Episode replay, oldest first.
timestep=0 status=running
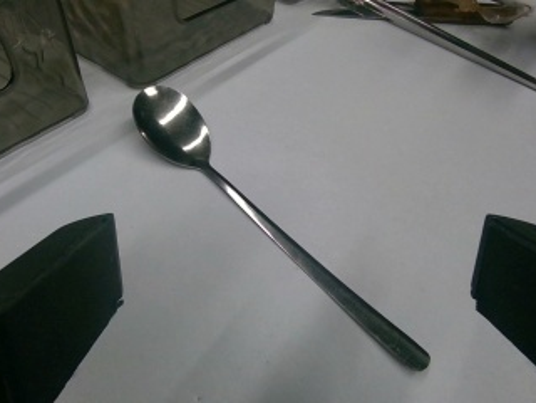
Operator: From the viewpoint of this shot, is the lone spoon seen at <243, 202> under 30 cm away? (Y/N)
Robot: Y
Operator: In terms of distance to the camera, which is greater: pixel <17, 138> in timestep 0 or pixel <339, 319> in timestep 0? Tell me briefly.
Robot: Pixel <17, 138> in timestep 0 sits farther back.
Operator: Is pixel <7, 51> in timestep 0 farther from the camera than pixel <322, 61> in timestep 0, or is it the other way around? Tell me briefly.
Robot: The farther one is pixel <322, 61> in timestep 0.
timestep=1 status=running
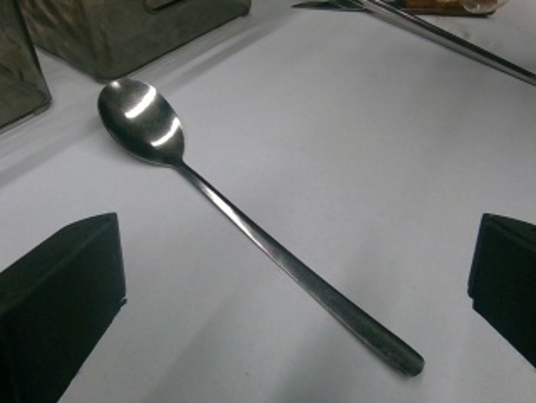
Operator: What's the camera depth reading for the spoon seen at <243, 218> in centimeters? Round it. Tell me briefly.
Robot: Close to 16 cm.
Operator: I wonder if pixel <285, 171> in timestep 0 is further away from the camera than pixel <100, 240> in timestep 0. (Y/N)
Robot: Y
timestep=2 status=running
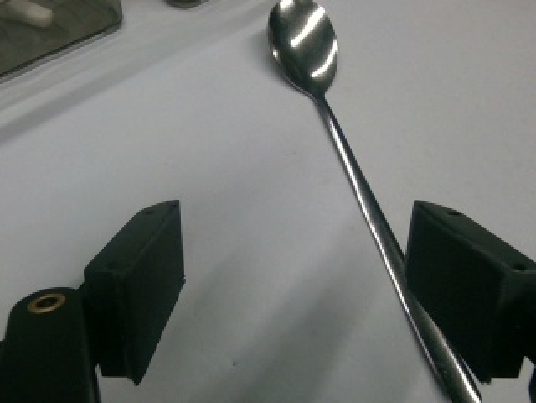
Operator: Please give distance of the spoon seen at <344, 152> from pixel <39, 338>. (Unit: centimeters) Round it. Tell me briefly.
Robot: Around 13 cm.
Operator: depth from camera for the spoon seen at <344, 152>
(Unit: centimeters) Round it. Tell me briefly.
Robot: The camera is 16 cm from the spoon seen at <344, 152>.
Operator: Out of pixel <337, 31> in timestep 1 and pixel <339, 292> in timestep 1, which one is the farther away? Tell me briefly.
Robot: Pixel <337, 31> in timestep 1, by depth.
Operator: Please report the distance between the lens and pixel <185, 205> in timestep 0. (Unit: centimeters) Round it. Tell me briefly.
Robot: I'd say 18 cm.
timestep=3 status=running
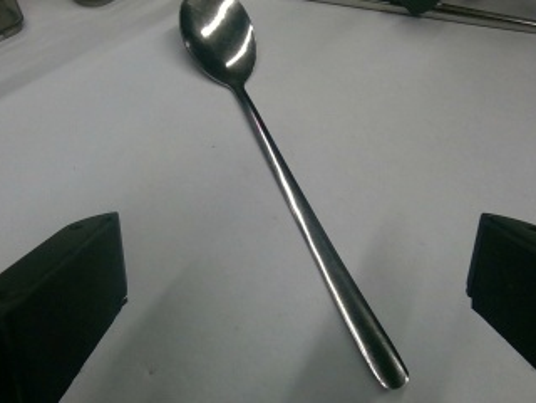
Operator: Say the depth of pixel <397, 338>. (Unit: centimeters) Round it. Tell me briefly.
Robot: About 12 cm from the camera.
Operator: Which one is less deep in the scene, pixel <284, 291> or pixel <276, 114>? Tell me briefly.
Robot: Pixel <284, 291>, by the look of it.
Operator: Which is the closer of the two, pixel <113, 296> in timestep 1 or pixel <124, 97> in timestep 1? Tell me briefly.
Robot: Should be pixel <113, 296> in timestep 1.
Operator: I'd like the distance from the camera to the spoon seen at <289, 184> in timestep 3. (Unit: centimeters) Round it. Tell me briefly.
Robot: It's 15 cm away.
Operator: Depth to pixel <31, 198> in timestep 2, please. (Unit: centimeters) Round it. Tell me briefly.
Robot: 13 cm from the camera.
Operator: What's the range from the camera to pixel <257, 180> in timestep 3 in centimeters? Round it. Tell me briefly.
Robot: 14 cm from the camera.
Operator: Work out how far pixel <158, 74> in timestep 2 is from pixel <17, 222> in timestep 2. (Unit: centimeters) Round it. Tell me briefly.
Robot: roughly 9 cm
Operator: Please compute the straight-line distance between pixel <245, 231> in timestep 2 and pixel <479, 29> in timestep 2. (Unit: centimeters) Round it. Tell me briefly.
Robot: Straight line: 21 cm.
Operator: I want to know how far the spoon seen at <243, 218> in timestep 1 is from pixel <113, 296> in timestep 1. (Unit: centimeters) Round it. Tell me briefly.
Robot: Estimated: 9 cm.
